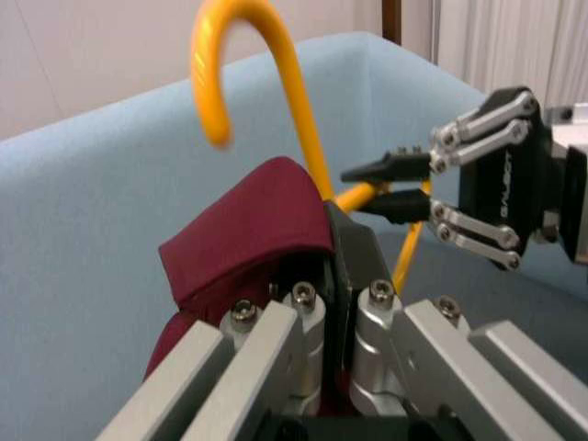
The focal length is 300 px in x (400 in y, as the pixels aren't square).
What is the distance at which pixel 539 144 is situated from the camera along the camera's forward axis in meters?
0.189

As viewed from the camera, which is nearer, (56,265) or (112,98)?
(56,265)

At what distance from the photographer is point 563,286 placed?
1.517ft

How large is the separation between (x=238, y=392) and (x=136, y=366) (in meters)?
0.549

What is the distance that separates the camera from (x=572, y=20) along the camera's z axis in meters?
0.830

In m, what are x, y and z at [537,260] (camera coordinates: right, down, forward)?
(0.405, 0.050, 0.487)

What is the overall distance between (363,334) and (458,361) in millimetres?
30

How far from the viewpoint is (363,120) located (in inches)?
27.94

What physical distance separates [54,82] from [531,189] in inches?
25.47

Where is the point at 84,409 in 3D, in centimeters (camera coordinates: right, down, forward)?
(-34.2, 23.4, 48.8)

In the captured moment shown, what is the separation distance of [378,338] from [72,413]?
58.4 cm

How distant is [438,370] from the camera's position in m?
0.070

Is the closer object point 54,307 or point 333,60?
point 54,307

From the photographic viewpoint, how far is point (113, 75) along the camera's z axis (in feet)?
1.787

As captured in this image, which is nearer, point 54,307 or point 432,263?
point 54,307

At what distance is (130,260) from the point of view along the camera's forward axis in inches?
19.31

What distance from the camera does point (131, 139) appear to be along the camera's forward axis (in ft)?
1.537
